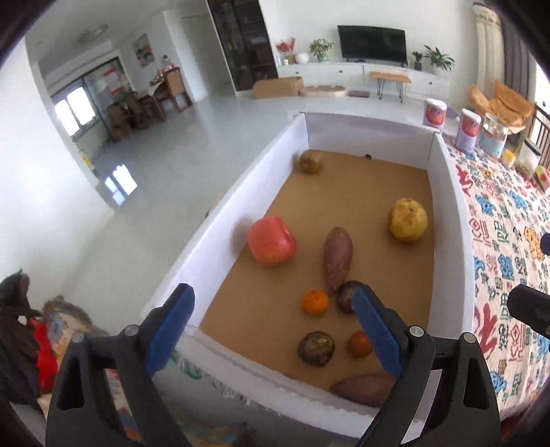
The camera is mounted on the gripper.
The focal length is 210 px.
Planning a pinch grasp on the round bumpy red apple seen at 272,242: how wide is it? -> 56 mm
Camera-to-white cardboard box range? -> 258 mm
